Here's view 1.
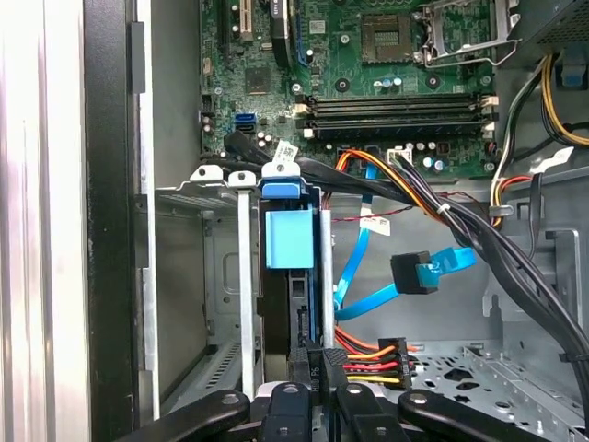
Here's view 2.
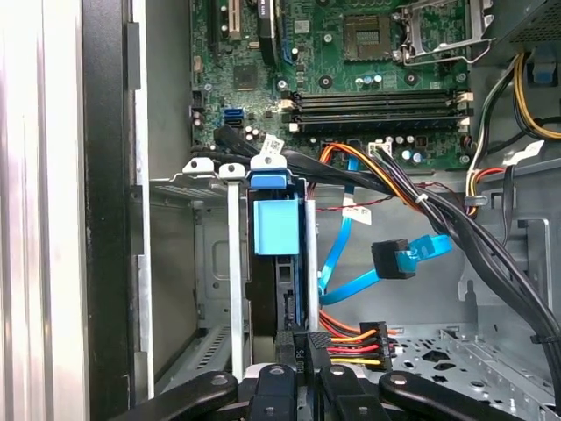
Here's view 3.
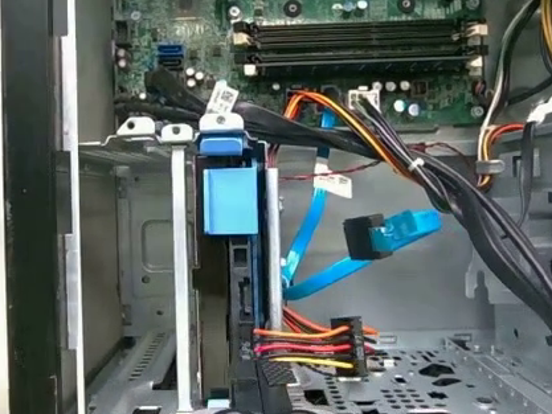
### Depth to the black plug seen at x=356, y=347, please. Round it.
Approximately 22cm

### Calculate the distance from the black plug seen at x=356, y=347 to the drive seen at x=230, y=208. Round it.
Approximately 8cm

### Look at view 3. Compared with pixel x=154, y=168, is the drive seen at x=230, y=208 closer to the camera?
Yes

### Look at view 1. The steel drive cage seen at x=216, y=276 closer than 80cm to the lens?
Yes

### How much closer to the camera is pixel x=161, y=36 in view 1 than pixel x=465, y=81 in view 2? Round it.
8cm

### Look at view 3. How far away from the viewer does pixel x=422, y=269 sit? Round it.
Approximately 37cm

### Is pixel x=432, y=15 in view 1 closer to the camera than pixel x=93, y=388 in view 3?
No

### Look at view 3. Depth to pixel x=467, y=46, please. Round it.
Approximately 34cm

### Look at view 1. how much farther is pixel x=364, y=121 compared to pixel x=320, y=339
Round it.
Approximately 12cm

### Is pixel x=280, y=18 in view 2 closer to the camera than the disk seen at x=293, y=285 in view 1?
No

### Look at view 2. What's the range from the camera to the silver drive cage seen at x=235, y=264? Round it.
Approximately 17cm

